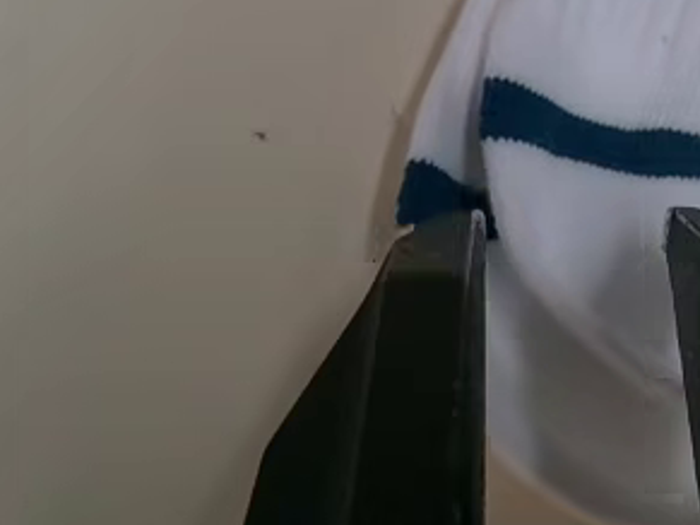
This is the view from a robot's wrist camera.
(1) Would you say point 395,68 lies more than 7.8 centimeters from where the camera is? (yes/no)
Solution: yes
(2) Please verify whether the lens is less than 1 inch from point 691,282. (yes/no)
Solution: no
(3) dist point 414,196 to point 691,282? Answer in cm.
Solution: roughly 3.9 centimeters
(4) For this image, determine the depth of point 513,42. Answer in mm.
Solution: roughly 115 millimeters
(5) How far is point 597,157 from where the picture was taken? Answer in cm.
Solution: roughly 11.0 centimeters
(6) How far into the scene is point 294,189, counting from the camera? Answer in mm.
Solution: roughly 129 millimeters
